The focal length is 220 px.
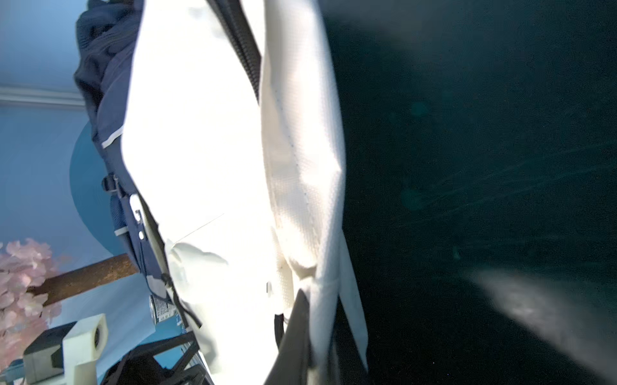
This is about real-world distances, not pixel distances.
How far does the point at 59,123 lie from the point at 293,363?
3.221ft

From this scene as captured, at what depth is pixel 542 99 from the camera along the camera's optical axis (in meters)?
0.08

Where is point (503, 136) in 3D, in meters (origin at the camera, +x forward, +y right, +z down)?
(0.087, 0.080, -0.019)

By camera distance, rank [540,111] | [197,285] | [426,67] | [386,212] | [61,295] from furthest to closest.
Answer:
1. [61,295]
2. [197,285]
3. [386,212]
4. [426,67]
5. [540,111]

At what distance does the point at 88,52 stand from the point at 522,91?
1.700 feet

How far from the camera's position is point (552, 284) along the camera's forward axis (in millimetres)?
82

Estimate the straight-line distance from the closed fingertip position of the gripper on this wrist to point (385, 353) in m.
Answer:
0.08

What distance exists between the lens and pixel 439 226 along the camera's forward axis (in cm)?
10.8

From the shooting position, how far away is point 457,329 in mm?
107

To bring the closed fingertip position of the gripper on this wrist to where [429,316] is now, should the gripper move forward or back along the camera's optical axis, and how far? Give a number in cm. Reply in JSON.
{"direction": "forward", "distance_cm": 2.2}

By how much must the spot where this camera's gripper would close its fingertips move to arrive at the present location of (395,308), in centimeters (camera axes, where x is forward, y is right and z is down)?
(3.5, 4.8, 1.7)

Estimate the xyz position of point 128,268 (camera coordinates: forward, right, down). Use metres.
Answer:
(0.565, -0.468, 0.198)

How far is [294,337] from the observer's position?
6.9cm

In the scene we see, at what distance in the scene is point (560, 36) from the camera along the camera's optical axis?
7.4 centimetres

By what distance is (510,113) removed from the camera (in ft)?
0.28

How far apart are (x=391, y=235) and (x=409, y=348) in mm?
62

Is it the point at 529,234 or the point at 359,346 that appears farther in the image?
the point at 359,346

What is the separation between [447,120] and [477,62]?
2.3 cm

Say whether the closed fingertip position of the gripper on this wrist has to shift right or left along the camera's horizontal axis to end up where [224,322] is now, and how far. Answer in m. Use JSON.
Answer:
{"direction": "left", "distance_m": 0.091}

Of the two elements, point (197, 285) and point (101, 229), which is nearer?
point (197, 285)

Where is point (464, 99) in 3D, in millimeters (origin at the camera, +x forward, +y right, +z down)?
(95, 69, -36)

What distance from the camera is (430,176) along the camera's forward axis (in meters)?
0.11

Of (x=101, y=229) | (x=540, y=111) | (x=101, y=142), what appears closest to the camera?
(x=540, y=111)

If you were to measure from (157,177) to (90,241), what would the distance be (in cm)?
69.1

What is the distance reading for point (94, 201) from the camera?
682mm

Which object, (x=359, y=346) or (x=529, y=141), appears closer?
(x=529, y=141)

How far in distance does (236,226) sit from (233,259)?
0.04 m
